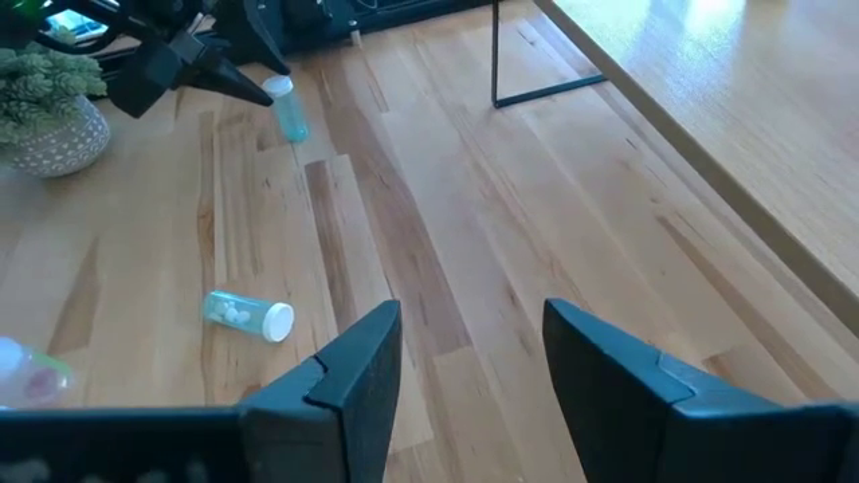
Find x, y, z, in inches, such that the pink-based bottle is at the fingertip point plus (x, y, z) along the camera axes x right, y down, z forward.
(-10.8, 2.7, 6.8)
